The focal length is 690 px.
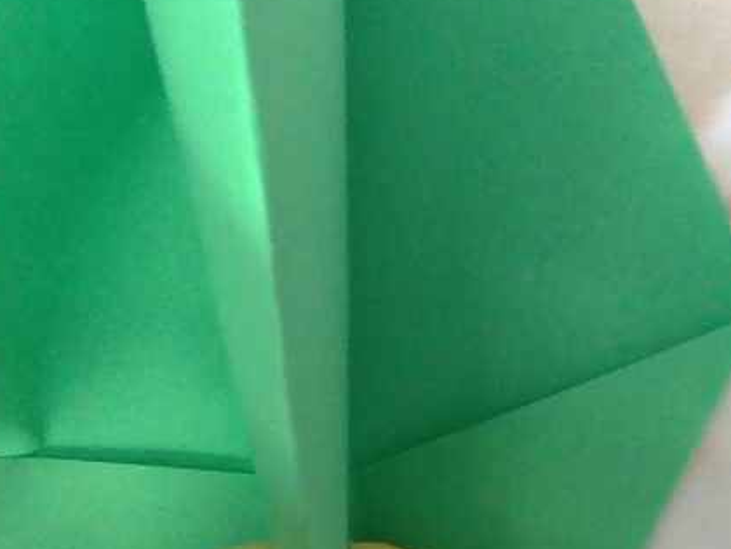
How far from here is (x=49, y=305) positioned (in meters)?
0.091

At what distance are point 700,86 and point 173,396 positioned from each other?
0.074 meters

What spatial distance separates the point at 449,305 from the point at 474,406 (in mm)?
13

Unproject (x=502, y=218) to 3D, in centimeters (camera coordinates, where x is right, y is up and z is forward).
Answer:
(1.6, 0.6, 8.1)

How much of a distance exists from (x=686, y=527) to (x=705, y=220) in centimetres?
3.4

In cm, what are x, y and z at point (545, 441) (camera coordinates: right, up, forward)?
(2.2, -2.0, 8.3)

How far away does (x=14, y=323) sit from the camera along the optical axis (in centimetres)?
9.0

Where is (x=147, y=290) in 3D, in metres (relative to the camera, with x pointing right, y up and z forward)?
(-0.030, -0.002, 0.092)

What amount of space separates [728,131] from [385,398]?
0.048 metres

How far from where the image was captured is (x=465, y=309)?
0.083 metres

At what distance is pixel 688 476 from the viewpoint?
78 millimetres

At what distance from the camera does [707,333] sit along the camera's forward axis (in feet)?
0.251

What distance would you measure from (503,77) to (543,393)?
37 mm

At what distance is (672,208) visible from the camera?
0.077 meters

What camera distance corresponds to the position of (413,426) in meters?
0.087

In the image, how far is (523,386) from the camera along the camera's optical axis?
0.273 ft

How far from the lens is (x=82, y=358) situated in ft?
0.305
